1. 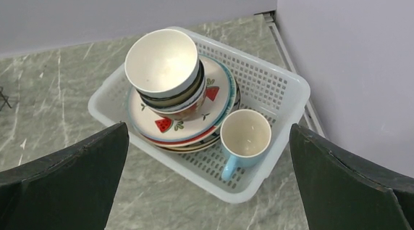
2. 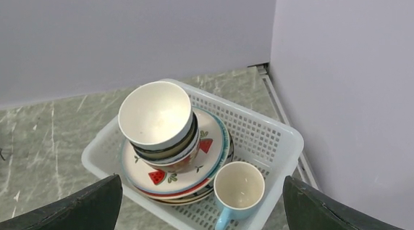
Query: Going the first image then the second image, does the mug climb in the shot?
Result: No.
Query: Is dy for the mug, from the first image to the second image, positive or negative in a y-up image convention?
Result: Negative.
